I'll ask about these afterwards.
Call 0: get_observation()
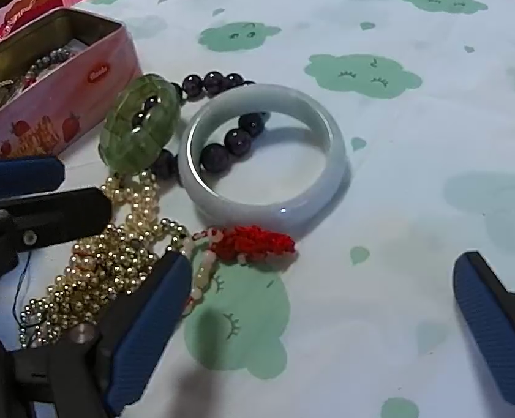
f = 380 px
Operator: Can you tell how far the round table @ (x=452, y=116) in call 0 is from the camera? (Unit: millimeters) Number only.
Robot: 165
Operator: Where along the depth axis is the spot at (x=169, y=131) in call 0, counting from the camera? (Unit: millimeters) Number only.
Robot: 175
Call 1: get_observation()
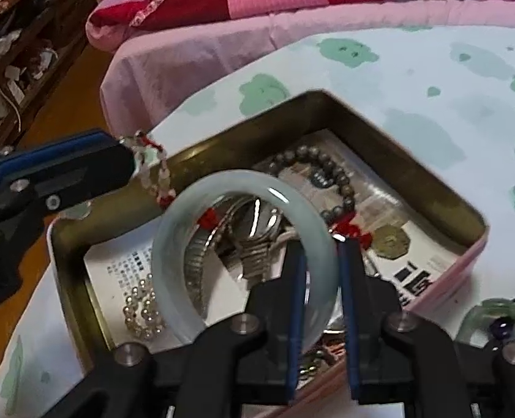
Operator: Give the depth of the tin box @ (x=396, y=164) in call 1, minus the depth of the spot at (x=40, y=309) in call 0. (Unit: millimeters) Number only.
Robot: 67
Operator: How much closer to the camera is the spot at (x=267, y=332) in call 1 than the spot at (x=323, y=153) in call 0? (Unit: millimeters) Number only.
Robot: 90
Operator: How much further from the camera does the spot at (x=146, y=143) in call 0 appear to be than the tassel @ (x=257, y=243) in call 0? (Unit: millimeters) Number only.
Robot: 30
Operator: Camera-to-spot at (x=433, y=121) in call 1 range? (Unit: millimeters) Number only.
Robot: 254
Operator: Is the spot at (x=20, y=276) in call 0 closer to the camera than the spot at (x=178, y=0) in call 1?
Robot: Yes.
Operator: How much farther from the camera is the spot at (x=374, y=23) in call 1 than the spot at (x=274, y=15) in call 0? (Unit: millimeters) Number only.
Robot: 385
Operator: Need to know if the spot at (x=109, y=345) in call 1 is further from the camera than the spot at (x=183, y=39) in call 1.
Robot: No.
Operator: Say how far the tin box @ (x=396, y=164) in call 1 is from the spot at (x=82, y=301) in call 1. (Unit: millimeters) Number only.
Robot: 197
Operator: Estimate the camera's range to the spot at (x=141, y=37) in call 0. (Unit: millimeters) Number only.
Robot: 292
